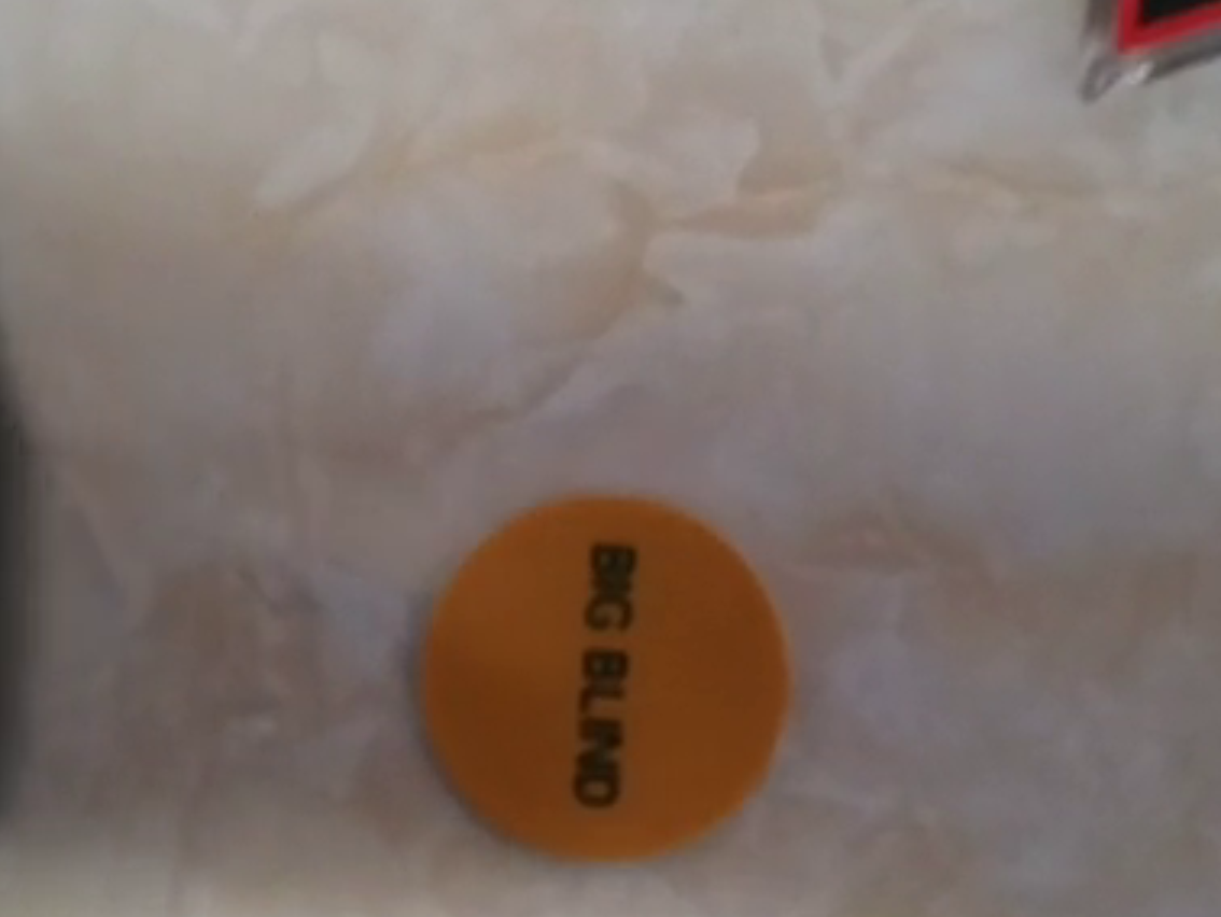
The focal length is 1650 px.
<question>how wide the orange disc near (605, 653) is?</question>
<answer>4.8cm</answer>
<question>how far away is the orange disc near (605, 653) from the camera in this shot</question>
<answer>21.6cm</answer>
